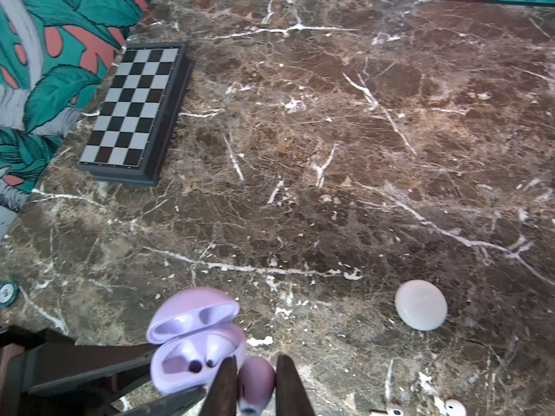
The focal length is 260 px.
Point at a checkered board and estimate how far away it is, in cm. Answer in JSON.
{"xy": [122, 156], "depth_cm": 41.2}
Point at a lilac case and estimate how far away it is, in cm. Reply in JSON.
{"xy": [195, 332], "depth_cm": 13.7}
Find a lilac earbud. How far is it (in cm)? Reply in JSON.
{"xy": [258, 373], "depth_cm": 9.1}
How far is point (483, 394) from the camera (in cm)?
26.5
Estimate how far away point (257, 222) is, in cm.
37.2
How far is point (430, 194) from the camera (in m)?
0.34
